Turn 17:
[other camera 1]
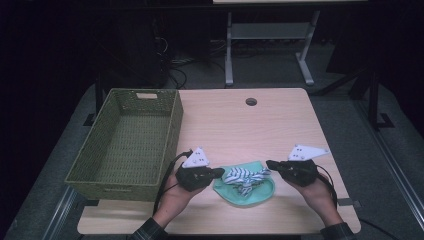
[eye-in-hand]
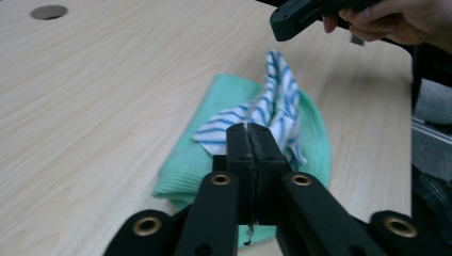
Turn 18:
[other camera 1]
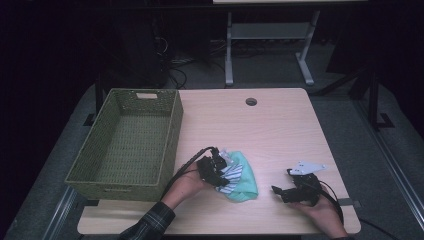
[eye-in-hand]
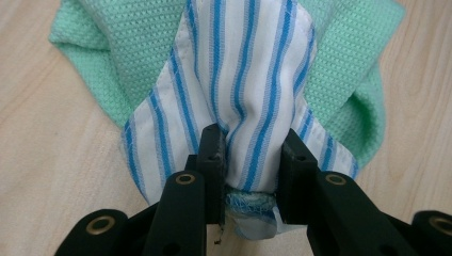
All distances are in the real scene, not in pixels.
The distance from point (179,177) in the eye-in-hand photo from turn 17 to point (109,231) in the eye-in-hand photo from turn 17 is 6.5 cm.
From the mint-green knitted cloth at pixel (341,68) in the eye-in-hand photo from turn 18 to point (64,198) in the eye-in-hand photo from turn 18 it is 14.2 cm.
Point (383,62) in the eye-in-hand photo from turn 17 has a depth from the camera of 33.9 cm.
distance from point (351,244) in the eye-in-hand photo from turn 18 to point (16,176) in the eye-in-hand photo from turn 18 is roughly 13.8 cm
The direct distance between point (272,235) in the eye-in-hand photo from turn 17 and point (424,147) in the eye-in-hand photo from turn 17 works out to 133.1 cm.
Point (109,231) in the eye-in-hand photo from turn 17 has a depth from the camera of 16.8 cm.
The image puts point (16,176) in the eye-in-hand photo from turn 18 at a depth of 10.8 cm.
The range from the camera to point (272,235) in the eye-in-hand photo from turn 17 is 17.3 cm.
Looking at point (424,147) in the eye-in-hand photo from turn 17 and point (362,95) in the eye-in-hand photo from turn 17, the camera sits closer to point (362,95) in the eye-in-hand photo from turn 17.
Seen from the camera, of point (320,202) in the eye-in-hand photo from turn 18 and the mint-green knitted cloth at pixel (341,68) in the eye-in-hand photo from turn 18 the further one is the mint-green knitted cloth at pixel (341,68) in the eye-in-hand photo from turn 18.
